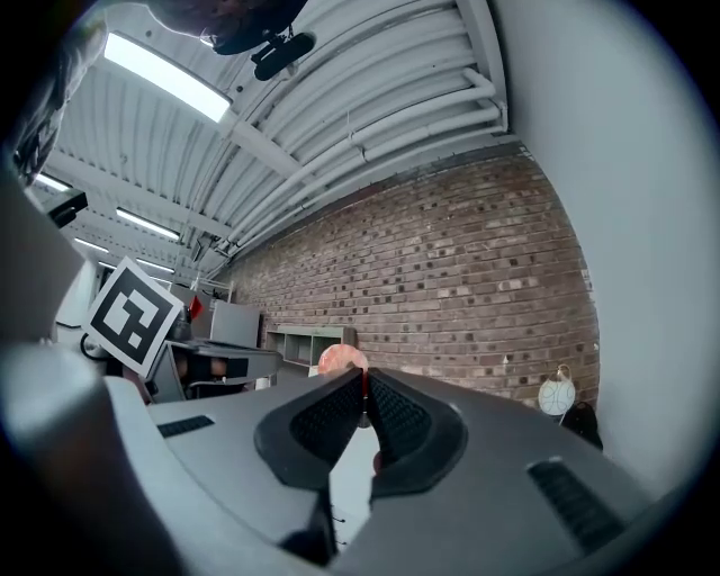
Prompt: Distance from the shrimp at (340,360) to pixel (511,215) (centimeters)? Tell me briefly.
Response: The distance of pixel (511,215) from the shrimp at (340,360) is about 113.0 cm.

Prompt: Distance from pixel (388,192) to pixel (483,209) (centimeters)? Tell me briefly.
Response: The distance of pixel (483,209) from pixel (388,192) is about 70.6 cm.

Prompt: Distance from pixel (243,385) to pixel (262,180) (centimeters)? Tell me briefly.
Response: The distance of pixel (262,180) from pixel (243,385) is about 230.0 cm.

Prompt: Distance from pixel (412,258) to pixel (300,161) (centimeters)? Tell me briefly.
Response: The distance of pixel (300,161) from pixel (412,258) is about 152.0 cm.

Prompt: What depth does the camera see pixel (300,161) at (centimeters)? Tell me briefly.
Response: The camera sees pixel (300,161) at a depth of 145.8 cm.

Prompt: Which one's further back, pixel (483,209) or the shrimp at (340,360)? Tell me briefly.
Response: Of pixel (483,209) and the shrimp at (340,360), the more distant from the viewpoint is pixel (483,209).

